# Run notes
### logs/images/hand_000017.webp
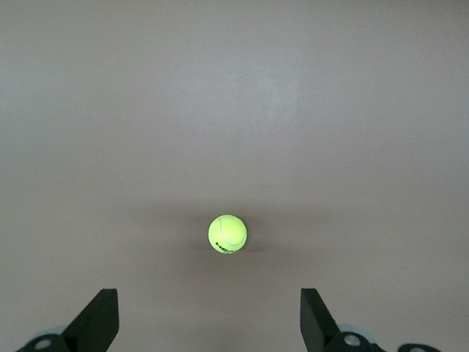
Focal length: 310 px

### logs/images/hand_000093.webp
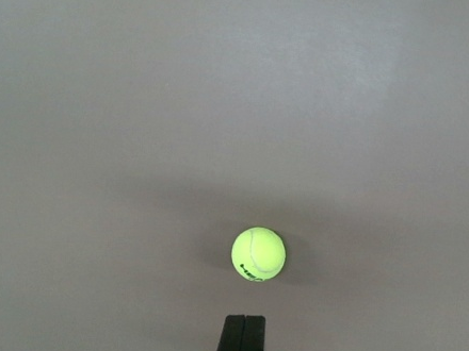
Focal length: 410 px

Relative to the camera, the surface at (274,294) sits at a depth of 55 cm.
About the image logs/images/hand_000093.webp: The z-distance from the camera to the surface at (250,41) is 50 cm.
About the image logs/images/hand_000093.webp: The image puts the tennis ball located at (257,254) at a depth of 47 cm.
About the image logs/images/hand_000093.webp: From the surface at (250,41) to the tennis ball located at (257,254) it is 26 cm.
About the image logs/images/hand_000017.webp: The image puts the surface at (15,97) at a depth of 56 cm.
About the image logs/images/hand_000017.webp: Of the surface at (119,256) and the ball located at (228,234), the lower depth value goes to the ball located at (228,234).
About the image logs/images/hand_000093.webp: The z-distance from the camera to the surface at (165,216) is 55 cm.
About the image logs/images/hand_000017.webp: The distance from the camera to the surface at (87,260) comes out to 59 cm.
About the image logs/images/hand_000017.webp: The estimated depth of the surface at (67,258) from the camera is 59 cm.
